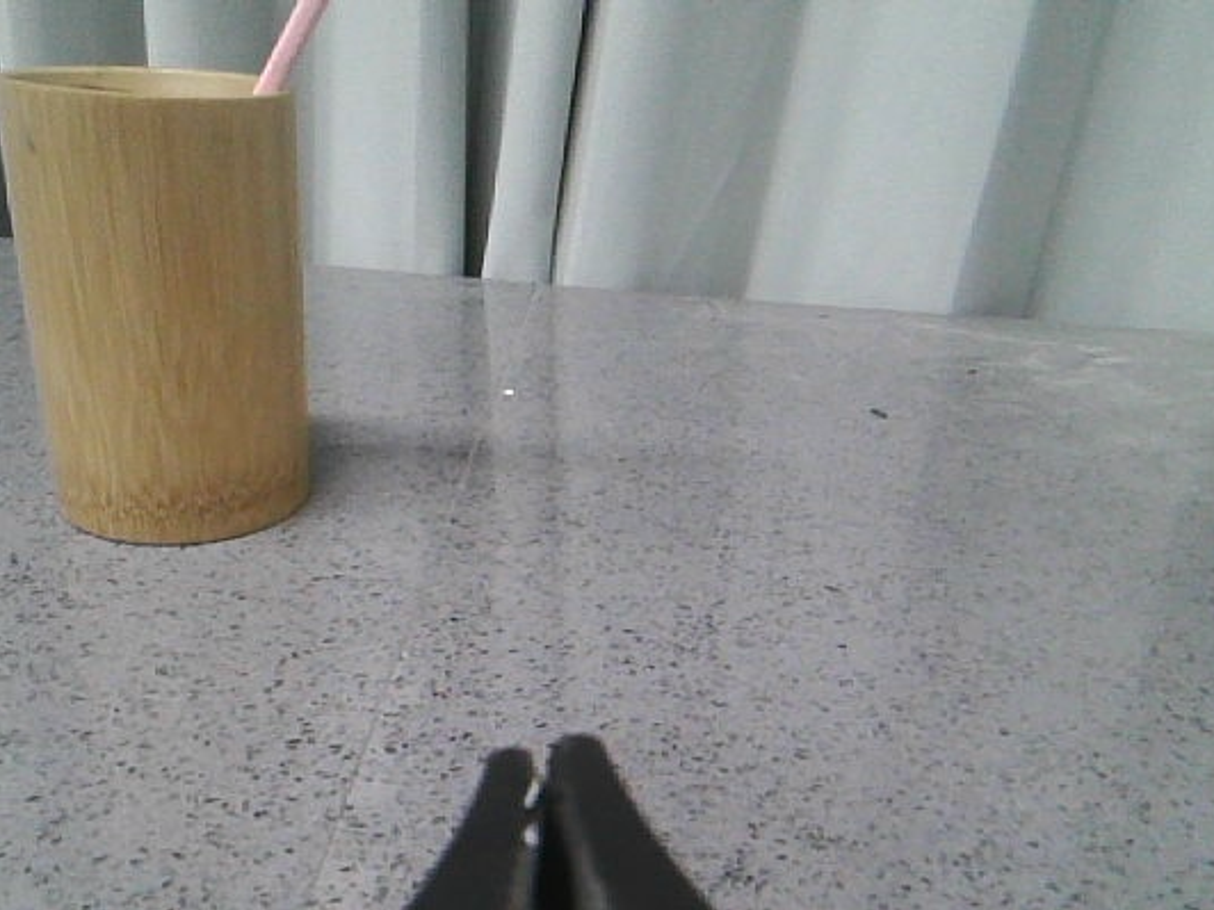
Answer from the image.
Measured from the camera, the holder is 0.306 m away.
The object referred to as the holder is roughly 0.146 m long.
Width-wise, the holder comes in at 0.075 m.
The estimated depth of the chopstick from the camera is 0.313 m.
